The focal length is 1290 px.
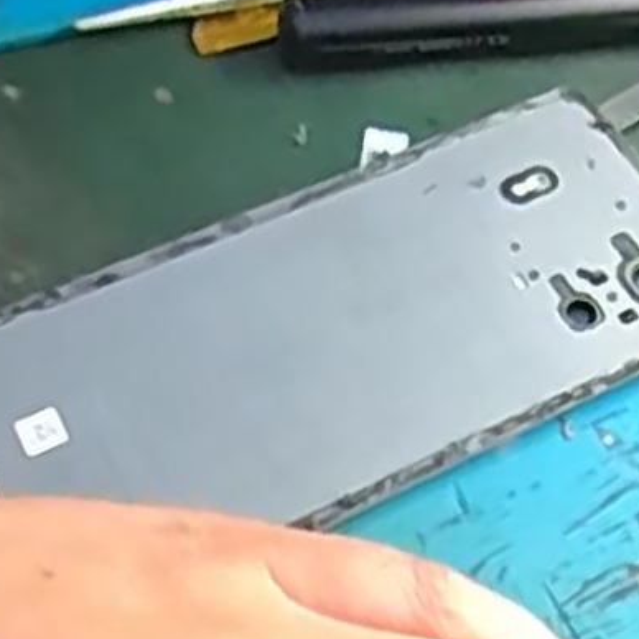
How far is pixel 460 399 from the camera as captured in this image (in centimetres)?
25.6

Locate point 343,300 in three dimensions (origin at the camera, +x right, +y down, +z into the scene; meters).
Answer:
(0.005, -0.004, 0.271)

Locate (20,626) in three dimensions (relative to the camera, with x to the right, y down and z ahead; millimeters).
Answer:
(-41, 42, 177)

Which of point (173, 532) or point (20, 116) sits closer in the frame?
point (173, 532)

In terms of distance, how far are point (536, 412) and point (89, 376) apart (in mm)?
90

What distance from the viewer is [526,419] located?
257 millimetres

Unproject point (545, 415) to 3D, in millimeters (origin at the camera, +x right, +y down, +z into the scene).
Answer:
(45, 19, 258)

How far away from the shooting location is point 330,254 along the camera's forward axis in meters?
0.277

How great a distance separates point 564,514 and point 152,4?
154 mm

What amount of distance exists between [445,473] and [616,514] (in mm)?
35

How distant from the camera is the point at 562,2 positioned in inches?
12.31

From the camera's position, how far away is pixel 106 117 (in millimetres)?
297

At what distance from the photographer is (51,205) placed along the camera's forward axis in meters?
0.283

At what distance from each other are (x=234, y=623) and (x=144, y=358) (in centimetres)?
9.0

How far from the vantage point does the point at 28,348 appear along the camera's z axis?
0.261 m

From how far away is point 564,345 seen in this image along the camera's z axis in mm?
267

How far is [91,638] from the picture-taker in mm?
177

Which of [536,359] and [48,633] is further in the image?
[536,359]

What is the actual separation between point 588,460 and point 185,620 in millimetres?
106

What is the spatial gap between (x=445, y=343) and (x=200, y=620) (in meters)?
0.101

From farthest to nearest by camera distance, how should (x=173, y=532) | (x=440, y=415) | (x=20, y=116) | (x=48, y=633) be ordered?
(x=20, y=116), (x=440, y=415), (x=173, y=532), (x=48, y=633)

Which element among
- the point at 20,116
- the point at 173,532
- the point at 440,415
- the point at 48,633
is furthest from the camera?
the point at 20,116

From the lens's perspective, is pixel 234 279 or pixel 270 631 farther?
pixel 234 279
